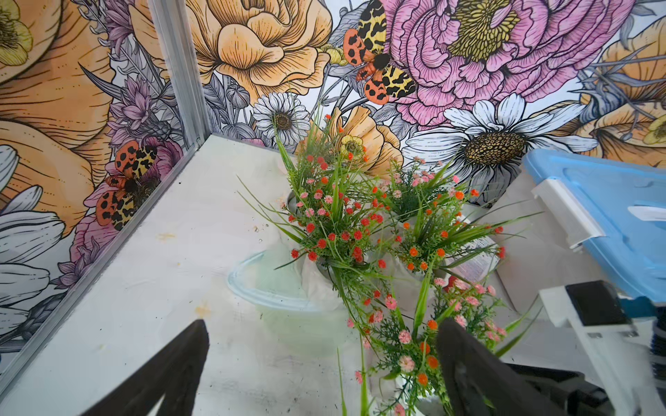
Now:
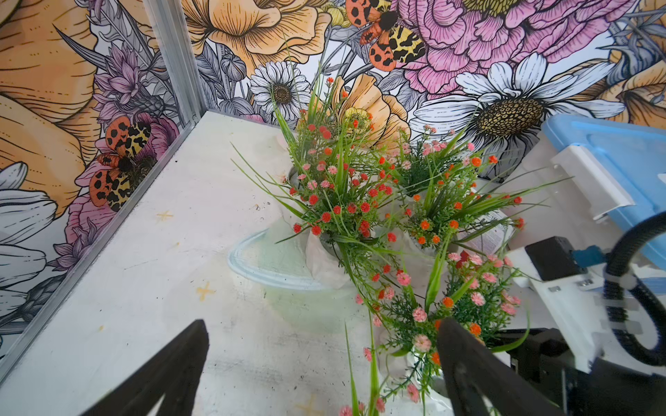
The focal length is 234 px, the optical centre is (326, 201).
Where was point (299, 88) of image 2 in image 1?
[299, 116]
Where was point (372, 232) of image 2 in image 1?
[365, 256]
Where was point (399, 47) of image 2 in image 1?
[391, 84]
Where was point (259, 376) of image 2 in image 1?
[253, 398]
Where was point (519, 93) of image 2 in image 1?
[502, 127]
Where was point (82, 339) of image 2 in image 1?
[81, 358]
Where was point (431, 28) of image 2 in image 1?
[420, 69]
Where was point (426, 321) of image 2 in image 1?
[411, 343]
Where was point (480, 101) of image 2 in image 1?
[466, 133]
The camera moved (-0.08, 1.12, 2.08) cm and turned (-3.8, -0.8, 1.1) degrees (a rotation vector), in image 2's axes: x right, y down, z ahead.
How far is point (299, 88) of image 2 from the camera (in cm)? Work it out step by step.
In image 1: (299, 116)
Lens distortion: small, but non-square pixels can throw off triangulation
Depth by eye ≈ 47.7 cm
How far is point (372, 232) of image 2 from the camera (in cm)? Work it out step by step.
In image 1: (365, 256)
Lens distortion: small
Without the rotation = (365, 256) rotated by (3.8, 0.8, -1.1) degrees = (369, 239)
Disparity in y = 239 - 232 = 7 px, too small to triangulate
Depth by eye ≈ 26.4 cm
